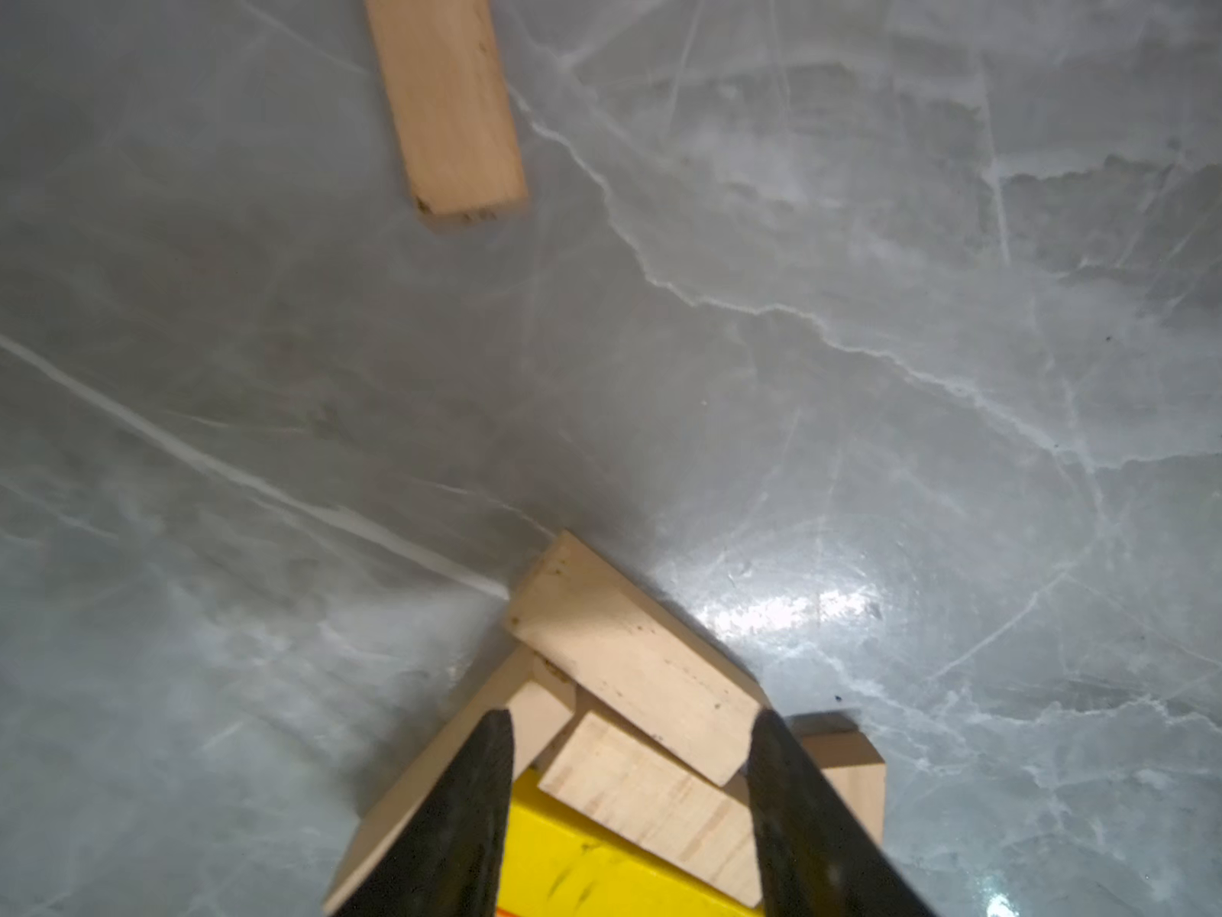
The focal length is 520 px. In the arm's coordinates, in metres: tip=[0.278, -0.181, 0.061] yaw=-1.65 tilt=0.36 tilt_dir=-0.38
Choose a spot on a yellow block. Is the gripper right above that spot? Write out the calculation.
Yellow block: pixel (580, 866)
Going straight down, the gripper lands at: (612, 642)
Offset right in the picture: about -0.009 m
Offset up in the picture: about -0.062 m
Picture right, in the arm's axes = (cos(yaw), sin(yaw)) = (cos(-1.65), sin(-1.65)) = (-0.079, -0.997)
Picture up, in the arm's axes = (-sin(yaw), cos(yaw)) = (0.997, -0.079)
Move = offset right * picture right + offset up * picture up = -0.009 * (-0.079, -0.997) + (-0.062) * (0.997, -0.079) = (-0.061, 0.014) m
New position = tip + move = (0.278, -0.181) + (-0.061, 0.014) = (0.217, -0.167) m
Length of the move = sqrt((-0.061)^2 + 0.014^2) = 0.063 m
Lined up (within 0.02 m)? 0.063 >= 0.02, so no
